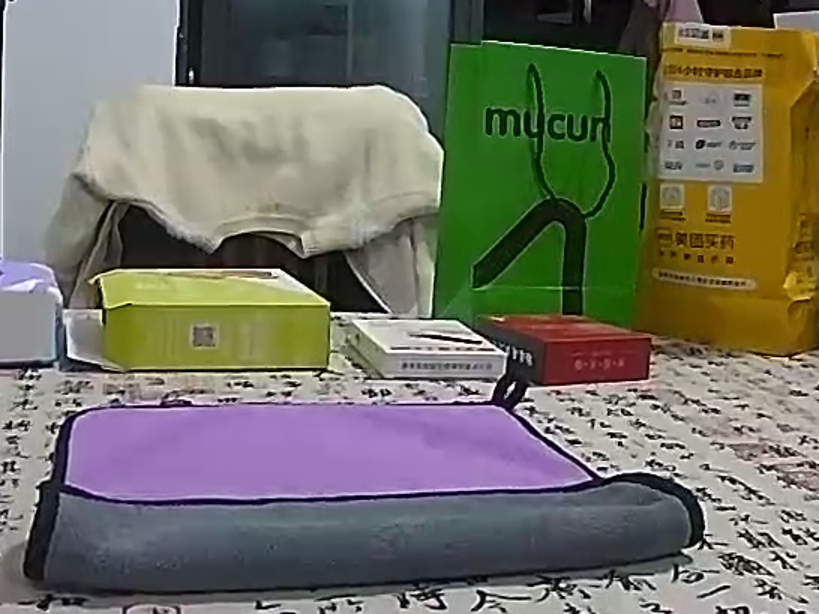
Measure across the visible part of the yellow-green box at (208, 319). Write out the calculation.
True size ≈ 17.4 cm
Endpoints: (104, 321), (329, 318)
Size in the image = √((329 - 104)² + (321 - 318)²) = 225 px
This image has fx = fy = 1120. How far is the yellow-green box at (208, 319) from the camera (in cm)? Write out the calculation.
Depth = focal length × true size / size in the image = 1120 × 17.4 / 225 = 86.6 cm
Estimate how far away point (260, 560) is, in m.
0.460
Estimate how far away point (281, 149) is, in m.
1.838
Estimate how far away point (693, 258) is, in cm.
103.3
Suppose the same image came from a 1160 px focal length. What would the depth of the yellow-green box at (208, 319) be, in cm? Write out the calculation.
Depth = focal length × true size / size in the image = 1160 × 17.4 / 225 = 89.7 cm
